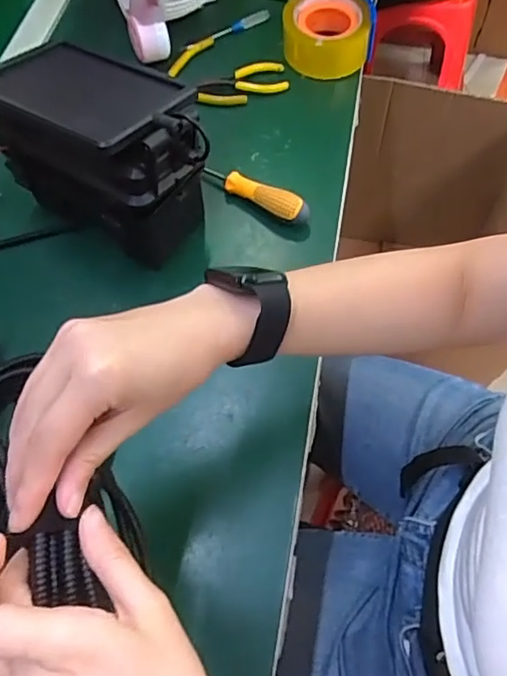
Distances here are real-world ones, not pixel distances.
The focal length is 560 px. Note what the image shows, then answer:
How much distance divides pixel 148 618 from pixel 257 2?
0.71m

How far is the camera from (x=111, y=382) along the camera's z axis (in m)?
0.27

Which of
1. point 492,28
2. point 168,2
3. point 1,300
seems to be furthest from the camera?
point 492,28

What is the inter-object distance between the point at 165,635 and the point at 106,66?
17.95 inches

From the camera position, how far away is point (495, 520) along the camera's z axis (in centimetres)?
28.9

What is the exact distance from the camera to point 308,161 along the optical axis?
23.88 inches

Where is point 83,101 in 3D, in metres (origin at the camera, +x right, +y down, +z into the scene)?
(-0.139, -0.194, 0.462)

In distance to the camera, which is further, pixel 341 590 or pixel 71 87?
pixel 341 590

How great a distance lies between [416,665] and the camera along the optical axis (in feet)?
1.52

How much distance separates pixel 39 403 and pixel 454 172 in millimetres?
1040

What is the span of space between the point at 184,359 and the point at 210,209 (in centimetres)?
32.6

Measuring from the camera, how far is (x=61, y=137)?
44.5 cm

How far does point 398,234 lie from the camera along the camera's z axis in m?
1.28

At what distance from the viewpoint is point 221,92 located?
0.64 metres

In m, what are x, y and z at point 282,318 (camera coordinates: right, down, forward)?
(0.018, -0.012, 0.345)

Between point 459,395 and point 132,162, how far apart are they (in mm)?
437

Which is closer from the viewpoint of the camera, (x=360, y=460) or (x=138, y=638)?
(x=138, y=638)

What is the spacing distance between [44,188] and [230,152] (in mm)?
200

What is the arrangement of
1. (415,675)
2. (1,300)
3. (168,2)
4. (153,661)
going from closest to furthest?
(153,661)
(415,675)
(1,300)
(168,2)

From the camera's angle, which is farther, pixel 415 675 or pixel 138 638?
pixel 415 675

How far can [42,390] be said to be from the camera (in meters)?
0.28

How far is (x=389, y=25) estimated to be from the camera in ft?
3.85

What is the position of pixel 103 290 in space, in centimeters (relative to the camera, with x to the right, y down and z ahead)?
(-14.7, -4.7, 55.8)
